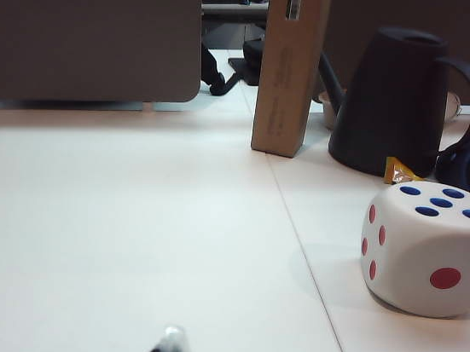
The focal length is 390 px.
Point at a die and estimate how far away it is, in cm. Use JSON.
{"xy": [415, 230], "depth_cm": 27.2}
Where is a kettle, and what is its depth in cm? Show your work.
Location: (391, 111)
Opposite edges: (392, 156), (395, 28)
Size in pixels = sqrt((395 - 392)^2 + (156 - 28)^2) = 128 px
Physical size: about 16.3 cm
Distance = focal length * physical size / size in pixels = 390 * 16.3 / 128 = 49.7 cm
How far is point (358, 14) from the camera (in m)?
0.645
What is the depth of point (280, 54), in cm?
51.1
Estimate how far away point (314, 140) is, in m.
0.630
